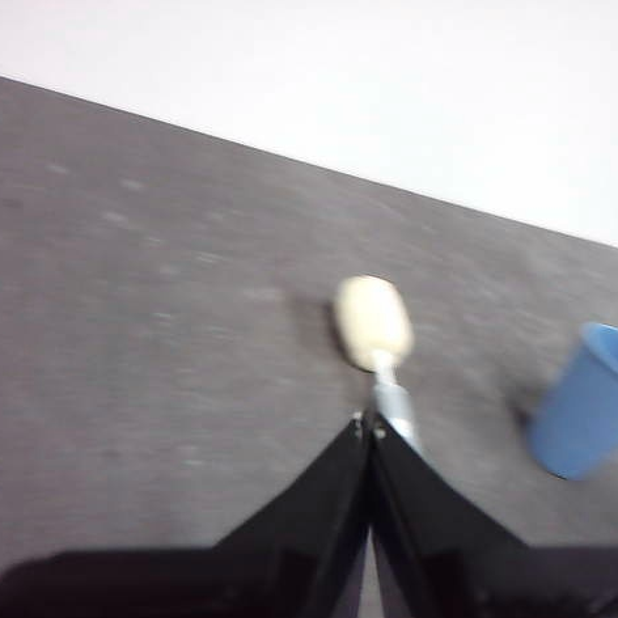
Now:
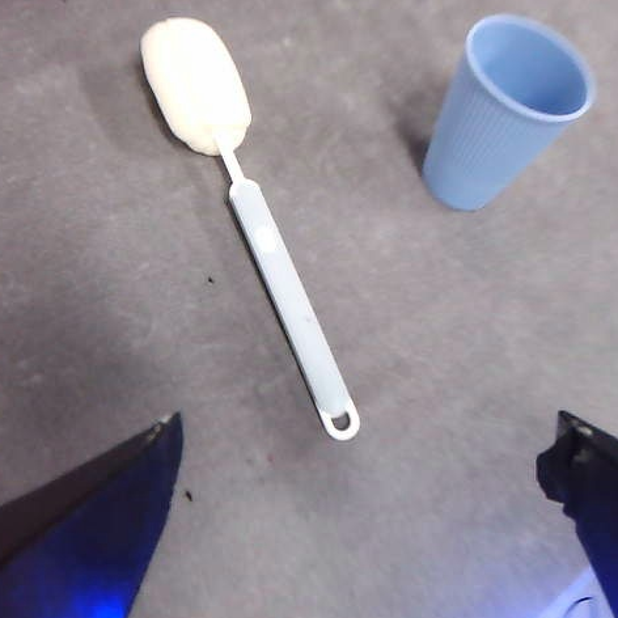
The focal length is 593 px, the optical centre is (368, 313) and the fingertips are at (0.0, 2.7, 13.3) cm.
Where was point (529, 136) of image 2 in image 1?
out of view
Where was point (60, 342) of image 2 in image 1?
[222, 445]
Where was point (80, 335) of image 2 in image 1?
[238, 445]
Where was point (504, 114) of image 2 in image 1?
[614, 382]
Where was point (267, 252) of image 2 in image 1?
[402, 435]
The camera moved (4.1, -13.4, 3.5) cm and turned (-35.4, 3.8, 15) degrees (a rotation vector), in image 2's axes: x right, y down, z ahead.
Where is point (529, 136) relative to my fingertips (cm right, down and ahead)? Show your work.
Match in image 1: out of view, so can't triangulate
Depth ≈ 34.8 cm
Right of the camera = (x - centre x) · depth / focal length = (529 - 368) · 34.8 / 593 = 9.4 cm
Down from the camera = (y - centre y) · depth / focal length = (136 - 313) · 34.8 / 593 = -10.4 cm
From the fingertips = (right, down, depth) - fingertips = (9.4, -10.4, 34.8) - (0.0, 2.7, 13.3) = (9.4, -13.1, 21.5) cm
Is that point where the fingertips would close? no
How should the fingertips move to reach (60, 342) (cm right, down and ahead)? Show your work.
Match in image 1: (222, 445)
Lens distortion: small
Corrected for the turn = (222, 445) rotated by (35.4, -3.8, -15) degrees = (163, 110)
Shift in y = 110 - 342 = -232 px
Pixels from centre = 110 - 313 = -203 px
Depth = (focal length · move down - pixels from centre · move ahead) / shift = (593 · (-13.4) - (-203) · 3.5) / (-232) = (-7946.2 - (-710.5)) / (-232) = -7235.7 / (-232) = 31.2 cm
Right of the camera = (x - centre x) · depth / focal length = (60 - 368) · 31.2 / 593 = -16.2 cm
Down from the camera = (y - centre y) · depth / focal length = (342 - 313) · 31.2 / 593 = 1.5 cm
From the fingertips = (right, down, depth) - fingertips = (-16.2, 1.5, 31.2) - (0.0, 2.7, 13.3) = (-16.2, -1.2, 17.9) cm
Is that point where the fingertips would close? no
